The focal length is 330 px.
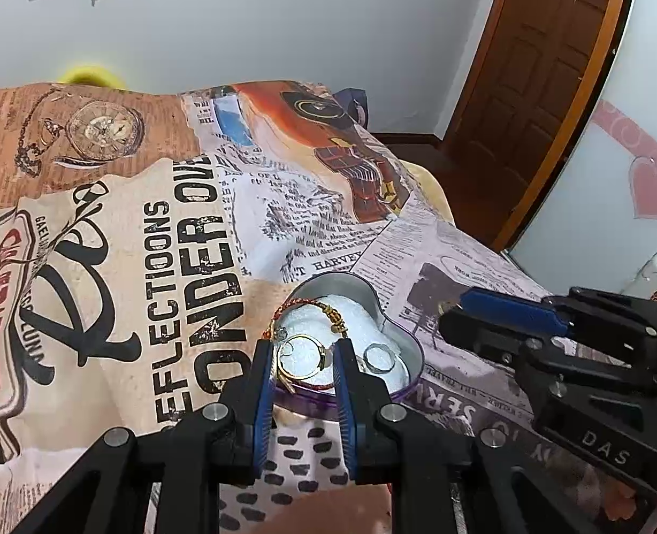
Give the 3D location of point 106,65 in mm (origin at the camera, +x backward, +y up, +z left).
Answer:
(-838, 756, 809)

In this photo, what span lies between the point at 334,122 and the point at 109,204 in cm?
48.7

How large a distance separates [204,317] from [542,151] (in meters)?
1.890

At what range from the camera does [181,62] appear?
3.323ft

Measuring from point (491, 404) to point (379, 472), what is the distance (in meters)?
0.180

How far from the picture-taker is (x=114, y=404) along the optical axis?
148mm

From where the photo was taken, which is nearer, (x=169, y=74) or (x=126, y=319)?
(x=126, y=319)

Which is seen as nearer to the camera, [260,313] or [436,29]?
[260,313]

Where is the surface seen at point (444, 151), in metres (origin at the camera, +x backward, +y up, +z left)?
(-2.081, 0.792, -0.810)

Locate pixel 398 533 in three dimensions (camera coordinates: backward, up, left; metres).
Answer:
(-0.047, -0.051, -0.015)

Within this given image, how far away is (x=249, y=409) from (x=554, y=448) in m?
0.235

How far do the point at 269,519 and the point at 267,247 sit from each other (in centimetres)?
19.7

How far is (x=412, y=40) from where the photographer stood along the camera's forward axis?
4.744 ft

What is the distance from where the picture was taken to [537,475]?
0.168 feet

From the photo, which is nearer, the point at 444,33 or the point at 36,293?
the point at 36,293

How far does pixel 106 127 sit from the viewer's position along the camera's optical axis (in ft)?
1.256

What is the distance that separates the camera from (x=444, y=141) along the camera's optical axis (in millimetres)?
2053

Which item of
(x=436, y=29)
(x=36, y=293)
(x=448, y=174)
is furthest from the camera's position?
(x=448, y=174)

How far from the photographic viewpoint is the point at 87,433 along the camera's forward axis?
0.409 feet

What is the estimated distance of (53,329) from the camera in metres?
0.157

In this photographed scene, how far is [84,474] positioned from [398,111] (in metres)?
2.074

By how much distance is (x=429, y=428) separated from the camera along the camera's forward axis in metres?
0.073

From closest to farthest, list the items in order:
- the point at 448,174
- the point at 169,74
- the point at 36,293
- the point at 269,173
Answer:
1. the point at 36,293
2. the point at 269,173
3. the point at 169,74
4. the point at 448,174
